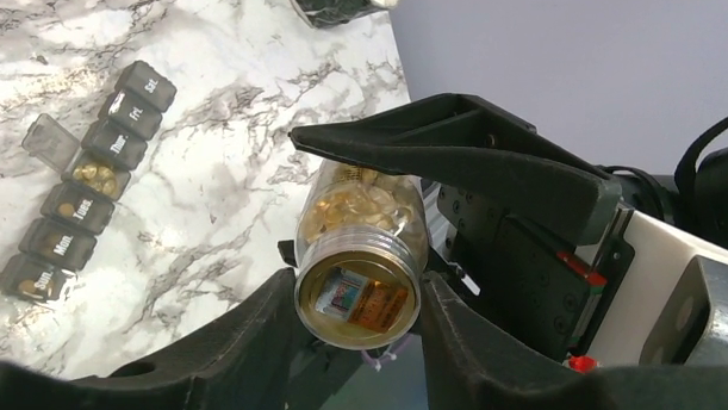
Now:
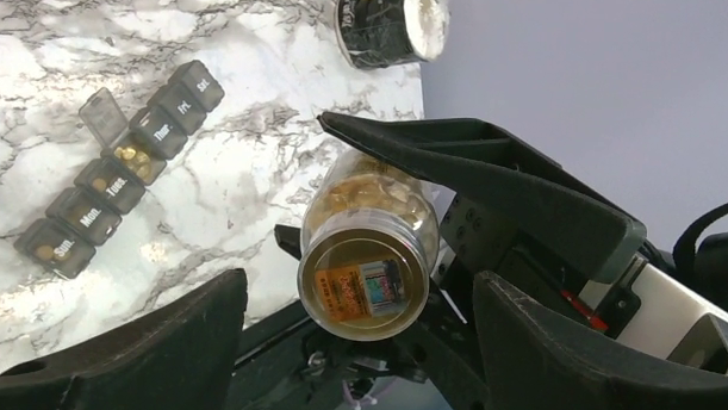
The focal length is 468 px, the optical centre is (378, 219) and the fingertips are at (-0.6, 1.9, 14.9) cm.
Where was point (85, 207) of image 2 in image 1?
[56, 236]
